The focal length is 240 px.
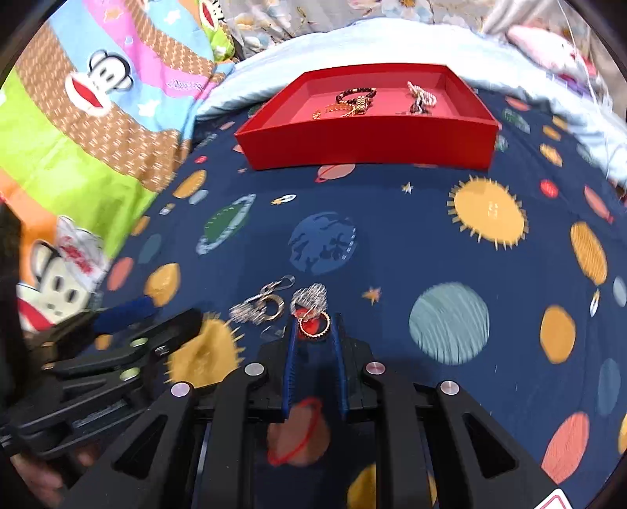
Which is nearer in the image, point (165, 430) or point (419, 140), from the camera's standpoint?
point (165, 430)

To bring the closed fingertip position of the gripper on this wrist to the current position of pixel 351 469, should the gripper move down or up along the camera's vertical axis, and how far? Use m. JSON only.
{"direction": "down", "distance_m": 0.070}

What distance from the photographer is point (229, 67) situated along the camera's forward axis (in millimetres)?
607

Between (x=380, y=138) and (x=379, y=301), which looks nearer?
(x=379, y=301)

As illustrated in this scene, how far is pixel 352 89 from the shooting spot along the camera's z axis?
1.052 feet

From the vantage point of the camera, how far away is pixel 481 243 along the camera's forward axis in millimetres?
137

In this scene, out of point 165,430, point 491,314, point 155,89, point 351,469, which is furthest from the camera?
point 155,89

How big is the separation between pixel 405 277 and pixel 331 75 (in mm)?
368

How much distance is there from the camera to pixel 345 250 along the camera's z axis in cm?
16.4

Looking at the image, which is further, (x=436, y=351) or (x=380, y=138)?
(x=380, y=138)

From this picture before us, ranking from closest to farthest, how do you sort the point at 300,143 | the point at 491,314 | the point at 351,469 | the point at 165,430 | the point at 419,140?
the point at 165,430 → the point at 351,469 → the point at 491,314 → the point at 419,140 → the point at 300,143

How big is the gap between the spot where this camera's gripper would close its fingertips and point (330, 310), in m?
0.019

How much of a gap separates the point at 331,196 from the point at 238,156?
0.171 meters

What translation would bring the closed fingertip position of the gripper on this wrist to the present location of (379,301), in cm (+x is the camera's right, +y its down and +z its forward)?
(3.7, -1.4, 1.0)

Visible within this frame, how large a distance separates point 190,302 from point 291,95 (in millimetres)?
314

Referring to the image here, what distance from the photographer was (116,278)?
23.1 centimetres

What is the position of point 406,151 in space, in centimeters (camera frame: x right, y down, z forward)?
(7.8, -9.6, 18.2)

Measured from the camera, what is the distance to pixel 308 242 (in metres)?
0.176

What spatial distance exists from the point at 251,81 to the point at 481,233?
54.8 cm

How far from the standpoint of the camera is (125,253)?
255 mm

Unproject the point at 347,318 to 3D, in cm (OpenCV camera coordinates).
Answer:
(1.9, 3.2, 13.9)

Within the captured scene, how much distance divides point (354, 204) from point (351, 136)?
2.45 inches

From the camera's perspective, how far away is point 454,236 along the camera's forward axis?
0.478 ft

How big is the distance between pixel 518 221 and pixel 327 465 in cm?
20.8

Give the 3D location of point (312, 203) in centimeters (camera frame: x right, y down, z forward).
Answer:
(-0.2, -5.0, 19.7)

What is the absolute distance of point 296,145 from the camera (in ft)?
0.682

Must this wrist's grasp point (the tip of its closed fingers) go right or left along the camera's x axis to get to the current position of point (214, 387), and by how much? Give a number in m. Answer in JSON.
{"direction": "left", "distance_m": 0.037}
